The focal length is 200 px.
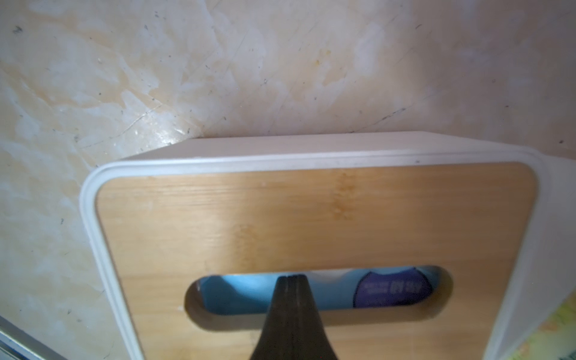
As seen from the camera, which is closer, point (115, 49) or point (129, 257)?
point (129, 257)

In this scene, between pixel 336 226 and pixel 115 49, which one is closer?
pixel 336 226

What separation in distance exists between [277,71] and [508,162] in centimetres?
10.9

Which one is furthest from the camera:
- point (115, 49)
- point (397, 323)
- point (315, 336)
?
point (115, 49)

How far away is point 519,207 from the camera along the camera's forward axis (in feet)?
0.237

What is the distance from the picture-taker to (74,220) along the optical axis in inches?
5.52

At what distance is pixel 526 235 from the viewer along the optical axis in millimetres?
77

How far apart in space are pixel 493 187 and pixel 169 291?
0.126m

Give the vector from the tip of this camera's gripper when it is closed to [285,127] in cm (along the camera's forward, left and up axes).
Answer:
(3.2, 0.3, 8.0)

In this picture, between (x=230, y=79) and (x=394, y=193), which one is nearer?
(x=394, y=193)

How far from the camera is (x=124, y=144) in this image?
0.127m

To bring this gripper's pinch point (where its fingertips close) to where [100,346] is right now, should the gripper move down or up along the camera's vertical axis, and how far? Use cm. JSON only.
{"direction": "down", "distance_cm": 8.5}

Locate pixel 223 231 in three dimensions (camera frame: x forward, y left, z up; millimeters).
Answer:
(74, 24, -18)

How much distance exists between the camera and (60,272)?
151 mm

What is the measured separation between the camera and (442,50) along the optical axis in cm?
11.7

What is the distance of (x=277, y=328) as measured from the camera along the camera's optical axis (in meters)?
0.064

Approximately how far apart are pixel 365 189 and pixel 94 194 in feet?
0.307

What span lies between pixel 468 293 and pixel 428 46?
0.121m

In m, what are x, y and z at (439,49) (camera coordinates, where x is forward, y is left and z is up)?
(0.117, -0.088, 0.069)

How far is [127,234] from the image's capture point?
0.074 m

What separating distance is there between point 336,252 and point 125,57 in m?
0.147

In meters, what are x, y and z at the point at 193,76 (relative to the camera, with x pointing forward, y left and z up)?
(0.118, 0.057, 0.055)

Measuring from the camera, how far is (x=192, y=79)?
0.387 feet

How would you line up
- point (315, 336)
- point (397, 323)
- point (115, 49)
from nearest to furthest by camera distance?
point (315, 336), point (397, 323), point (115, 49)

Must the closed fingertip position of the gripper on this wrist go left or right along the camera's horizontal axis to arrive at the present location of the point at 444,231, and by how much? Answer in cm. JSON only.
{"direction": "right", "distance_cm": 5.7}

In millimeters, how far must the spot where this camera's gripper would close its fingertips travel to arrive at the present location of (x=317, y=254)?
32

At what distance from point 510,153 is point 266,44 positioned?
117mm
